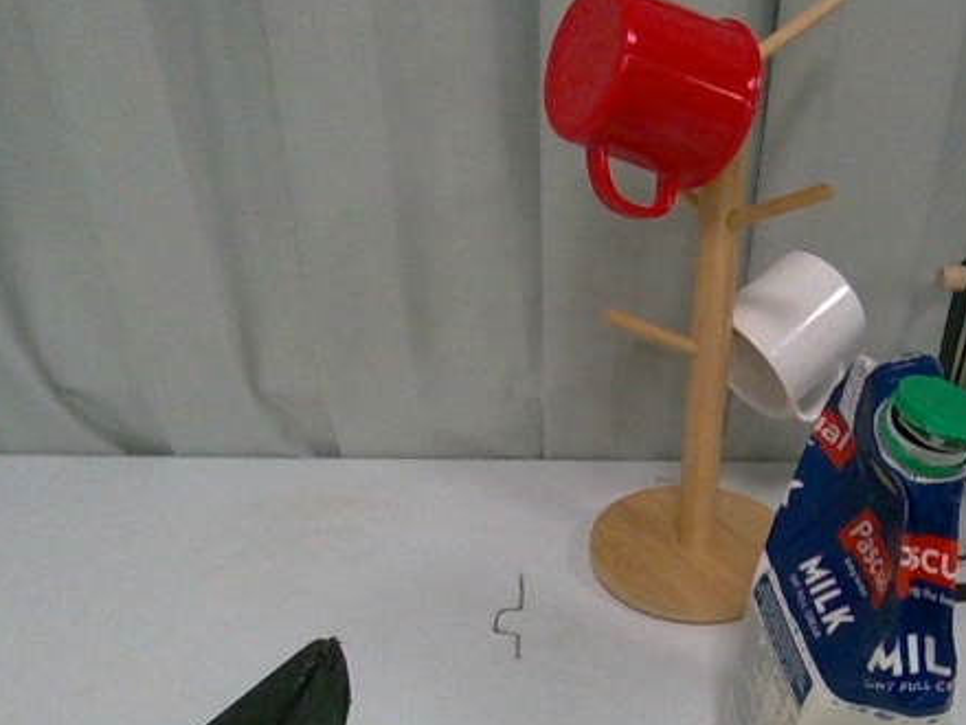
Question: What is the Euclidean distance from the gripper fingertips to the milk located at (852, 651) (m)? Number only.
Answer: 0.22

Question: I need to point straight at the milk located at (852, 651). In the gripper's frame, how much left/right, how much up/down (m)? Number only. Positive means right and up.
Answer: [0.08, -0.14]

